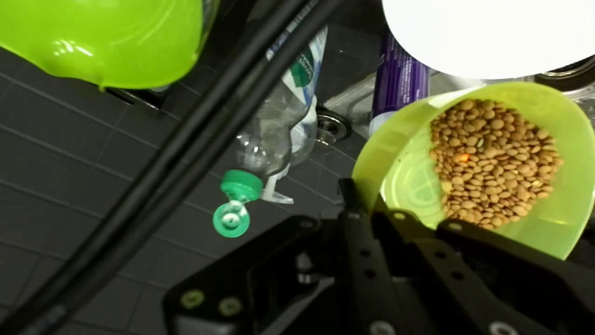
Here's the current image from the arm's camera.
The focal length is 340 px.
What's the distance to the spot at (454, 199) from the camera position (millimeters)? 210 mm
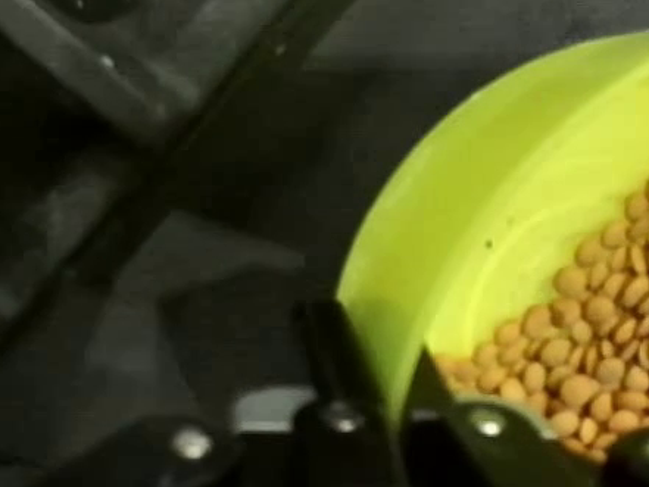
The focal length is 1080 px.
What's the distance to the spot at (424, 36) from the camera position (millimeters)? 301 mm
